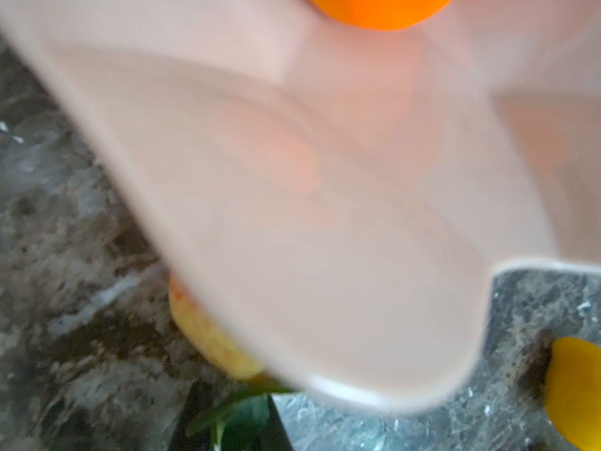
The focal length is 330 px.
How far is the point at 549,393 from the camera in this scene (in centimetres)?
16.8

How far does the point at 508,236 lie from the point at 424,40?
5.7 centimetres

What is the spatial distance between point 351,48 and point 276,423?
84mm

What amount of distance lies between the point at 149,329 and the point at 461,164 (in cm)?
8.5

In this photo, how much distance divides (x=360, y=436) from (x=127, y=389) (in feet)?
0.274

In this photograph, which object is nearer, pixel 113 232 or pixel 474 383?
pixel 113 232

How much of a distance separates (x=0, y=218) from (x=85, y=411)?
5.2 cm

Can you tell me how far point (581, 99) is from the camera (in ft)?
0.336

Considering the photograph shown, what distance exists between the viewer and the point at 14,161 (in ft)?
0.218

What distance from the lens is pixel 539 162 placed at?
0.088 meters

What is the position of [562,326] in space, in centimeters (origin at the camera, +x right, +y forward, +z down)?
(11.2, 17.9, 4.1)

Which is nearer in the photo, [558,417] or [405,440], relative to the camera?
[405,440]

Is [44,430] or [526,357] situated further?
[526,357]

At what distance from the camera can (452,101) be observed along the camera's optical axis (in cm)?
9.4

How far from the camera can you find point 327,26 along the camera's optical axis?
0.268 ft

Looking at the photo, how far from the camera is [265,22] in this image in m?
0.071

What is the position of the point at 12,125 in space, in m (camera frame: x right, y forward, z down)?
(-0.068, 0.065, -0.022)

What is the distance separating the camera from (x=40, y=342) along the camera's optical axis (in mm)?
74

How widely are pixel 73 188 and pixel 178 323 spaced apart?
0.042 m

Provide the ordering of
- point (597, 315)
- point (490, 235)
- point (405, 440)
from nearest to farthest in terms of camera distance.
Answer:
point (490, 235) → point (405, 440) → point (597, 315)

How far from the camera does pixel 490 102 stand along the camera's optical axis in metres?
0.100

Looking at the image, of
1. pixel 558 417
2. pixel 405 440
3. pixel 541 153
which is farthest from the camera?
pixel 558 417

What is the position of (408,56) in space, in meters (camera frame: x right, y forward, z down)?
(0.027, 0.093, -0.041)
